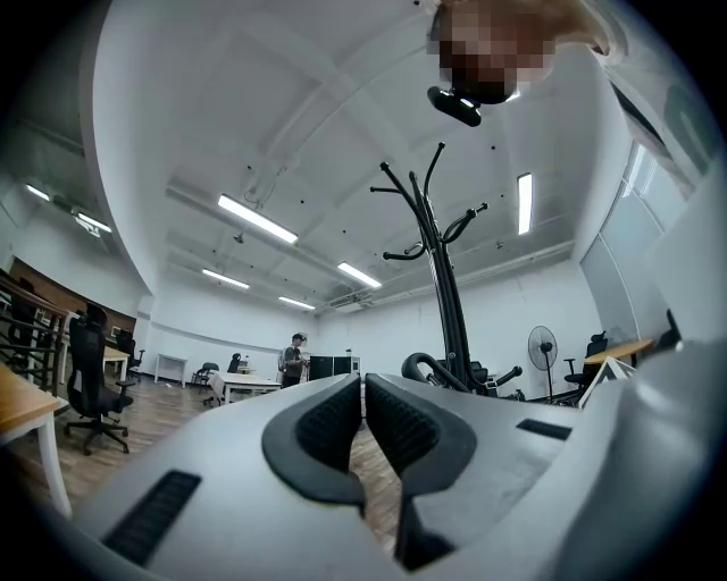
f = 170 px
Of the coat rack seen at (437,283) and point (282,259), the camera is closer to the coat rack seen at (437,283).
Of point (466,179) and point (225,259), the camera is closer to point (466,179).
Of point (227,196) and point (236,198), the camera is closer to point (227,196).
